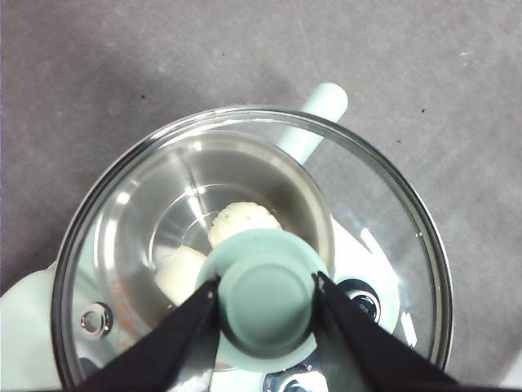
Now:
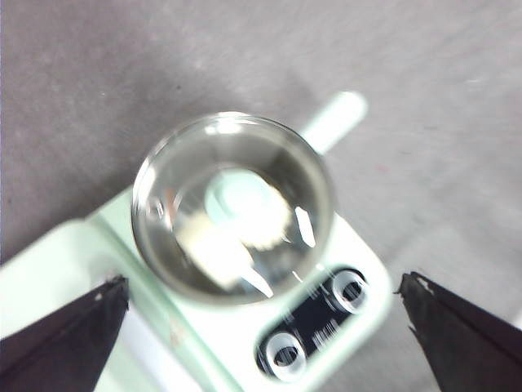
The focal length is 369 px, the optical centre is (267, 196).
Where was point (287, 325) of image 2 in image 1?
hidden
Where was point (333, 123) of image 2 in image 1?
hidden
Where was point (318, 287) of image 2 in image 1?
hidden
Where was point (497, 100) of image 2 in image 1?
[490, 72]
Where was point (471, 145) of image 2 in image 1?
[468, 124]
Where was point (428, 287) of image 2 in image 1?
on the gripper
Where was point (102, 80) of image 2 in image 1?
[56, 98]
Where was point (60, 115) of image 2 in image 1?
[13, 143]
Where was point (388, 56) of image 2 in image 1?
[369, 37]
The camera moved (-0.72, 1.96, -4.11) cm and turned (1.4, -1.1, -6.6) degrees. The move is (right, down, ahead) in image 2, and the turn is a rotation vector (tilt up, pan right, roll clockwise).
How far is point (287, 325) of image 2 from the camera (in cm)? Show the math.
In image 1: hidden, so can't triangulate
Estimated depth: about 34.7 cm
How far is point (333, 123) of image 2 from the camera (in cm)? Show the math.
In image 1: hidden, so can't triangulate
Estimated depth: about 34.0 cm
